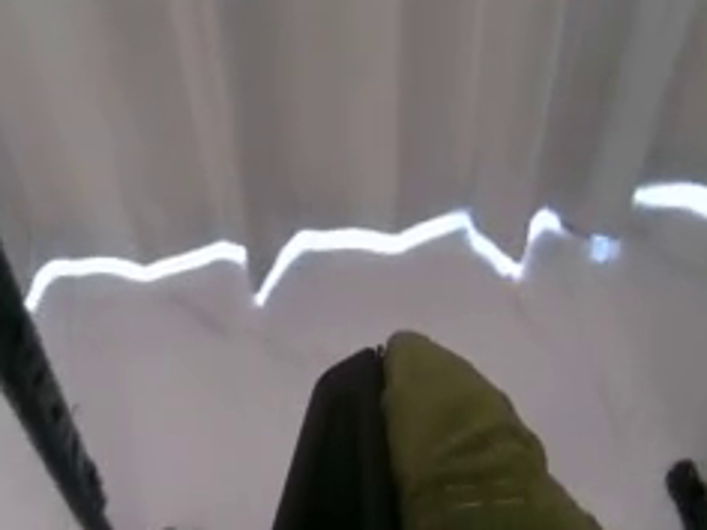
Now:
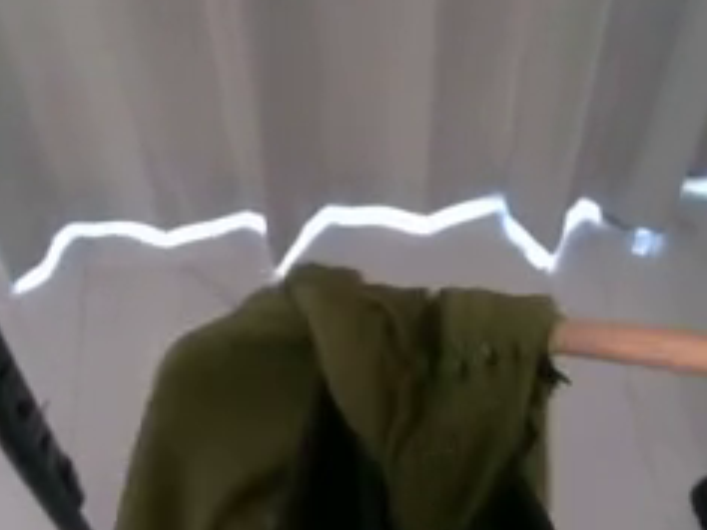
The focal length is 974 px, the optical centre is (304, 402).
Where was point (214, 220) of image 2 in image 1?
[192, 251]
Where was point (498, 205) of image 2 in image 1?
[464, 220]
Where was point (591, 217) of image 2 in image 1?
[552, 226]
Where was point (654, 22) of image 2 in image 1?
[600, 40]
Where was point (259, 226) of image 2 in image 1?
[237, 255]
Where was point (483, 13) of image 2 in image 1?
[442, 38]
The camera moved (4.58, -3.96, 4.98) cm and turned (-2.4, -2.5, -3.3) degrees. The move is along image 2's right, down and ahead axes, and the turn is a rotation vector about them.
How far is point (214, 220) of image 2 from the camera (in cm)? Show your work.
Match in image 1: (192, 251)
Lens distortion: small
Without the rotation = (192, 251) rotated by (2.4, 2.5, 3.3) degrees = (244, 205)
Disparity in x = 244 - 214 = 30 px
Pixels from centre = 244 - 304 = -60 px
Depth = (focal length · move right - pixels from centre · move ahead) / disparity = (974 · 4.58 - (-60) · 4.98) / 30 = (4460.92 - (-298.8)) / 30 = 4759.72 / 30 = 158.7 cm
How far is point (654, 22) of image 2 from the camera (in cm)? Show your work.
Match in image 1: (600, 40)
Lens distortion: small
Without the rotation = (600, 40) rotated by (2.4, 2.5, 3.3) degrees = (675, 7)
Disparity in x = 675 - 654 = 21 px
Pixels from centre = 675 - 304 = 371 px
Depth = (focal length · move right - pixels from centre · move ahead) / disparity = (974 · 4.58 - 371 · 4.98) / 21 = (4460.92 - 1847.58) / 21 = 2613.34 / 21 = 124.4 cm
